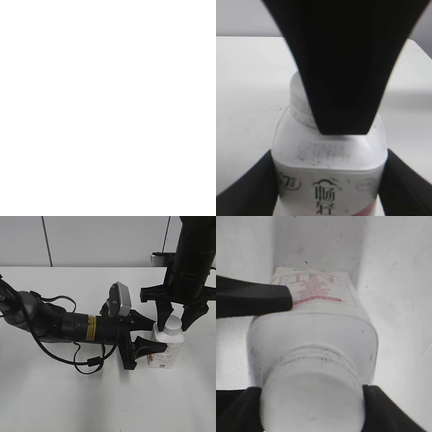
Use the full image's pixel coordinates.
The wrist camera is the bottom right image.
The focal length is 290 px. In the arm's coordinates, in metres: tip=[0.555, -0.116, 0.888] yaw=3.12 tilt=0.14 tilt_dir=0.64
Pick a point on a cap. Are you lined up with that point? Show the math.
Cap: at (311, 414)
Spot straight below the gripper: (313, 408)
Gap right in the image ≈ 0.001 m
Gap up in the image ≈ 0.011 m, after correcting for the viewing angle (in raw pixels, the point is below the landing spot)
Image right, in the arm's axes = (cos(yaw), sin(yaw)) = (cos(3.12), sin(3.12)) = (-1.000, 0.022)
Image up, in the arm's axes = (-sin(yaw), cos(yaw)) = (-0.022, -1.000)
Move = gap right × image right + gap up × image up = 0.001 × (-1.000, 0.022) + 0.011 × (-0.022, -1.000) = (-0.001, -0.011) m
Target = tip + move = (0.555, -0.116) + (-0.001, -0.011) = (0.554, -0.127) m
Length of the move = √((-0.001)² + (-0.011)²) = 0.011 m
Lined up (within 0.02 m)? 0.011 < 0.02, so yes
